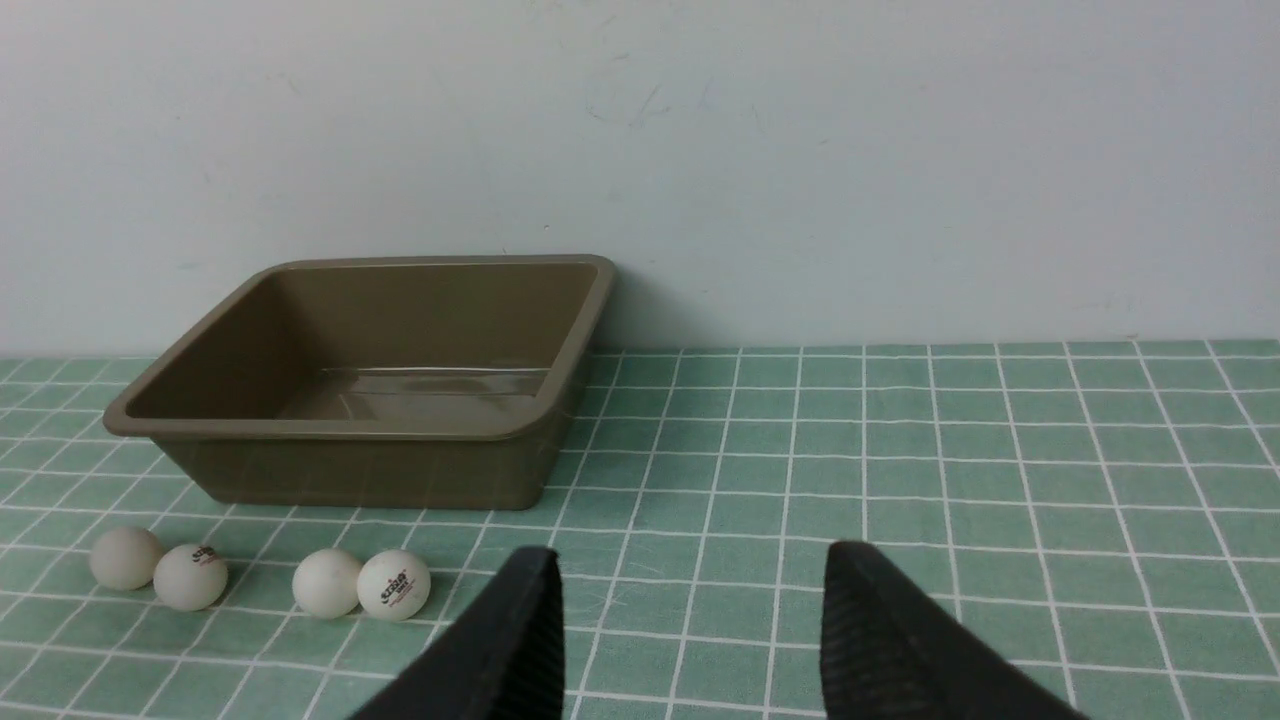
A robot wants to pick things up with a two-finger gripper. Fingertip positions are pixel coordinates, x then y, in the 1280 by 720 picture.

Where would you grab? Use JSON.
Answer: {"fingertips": [[144, 605], [254, 580]]}

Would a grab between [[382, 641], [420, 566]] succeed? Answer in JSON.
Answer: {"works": true}

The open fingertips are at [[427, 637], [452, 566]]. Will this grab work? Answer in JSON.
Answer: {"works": false, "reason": "slips"}

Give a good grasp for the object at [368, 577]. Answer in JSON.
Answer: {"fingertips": [[292, 610], [443, 590]]}

